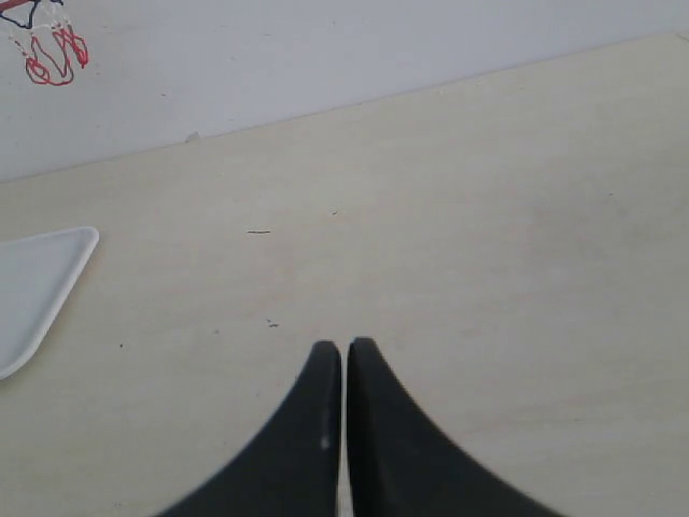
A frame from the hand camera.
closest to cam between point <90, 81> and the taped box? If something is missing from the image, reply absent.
absent
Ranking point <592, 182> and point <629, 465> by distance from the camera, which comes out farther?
point <592, 182>
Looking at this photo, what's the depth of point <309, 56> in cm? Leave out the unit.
62.6
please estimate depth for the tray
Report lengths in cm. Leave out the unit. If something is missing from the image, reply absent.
46.4
